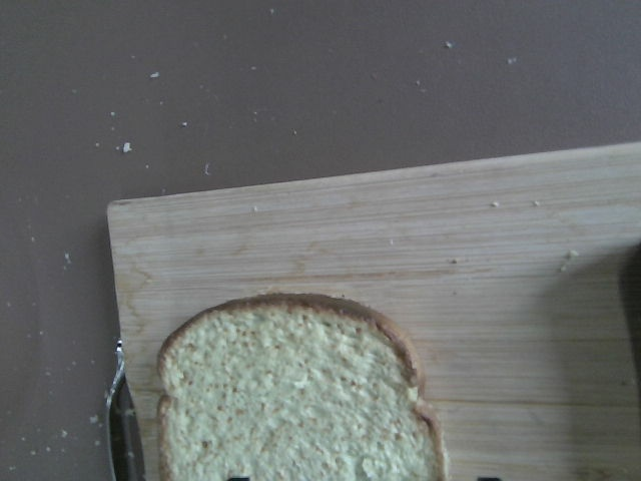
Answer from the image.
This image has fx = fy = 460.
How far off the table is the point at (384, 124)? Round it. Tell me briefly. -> Measured up from the table, the point at (384, 124) is at 0 cm.
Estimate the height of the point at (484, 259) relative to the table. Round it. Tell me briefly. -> Relative to the table, the height of the point at (484, 259) is 2 cm.
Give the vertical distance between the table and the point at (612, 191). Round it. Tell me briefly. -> Measured up from the table, the point at (612, 191) is at 2 cm.
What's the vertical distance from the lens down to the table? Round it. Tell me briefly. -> The lens's height over the table is 19 cm.
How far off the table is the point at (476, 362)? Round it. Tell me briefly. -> Relative to the table, the height of the point at (476, 362) is 2 cm.
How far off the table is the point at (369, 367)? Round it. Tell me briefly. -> Relative to the table, the height of the point at (369, 367) is 4 cm.
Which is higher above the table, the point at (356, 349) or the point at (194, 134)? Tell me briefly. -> The one that's higher is the point at (356, 349).
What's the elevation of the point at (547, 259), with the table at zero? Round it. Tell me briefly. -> The point at (547, 259) is 2 cm above the table.
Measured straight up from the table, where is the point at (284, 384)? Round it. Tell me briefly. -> Measured up from the table, the point at (284, 384) is at 4 cm.
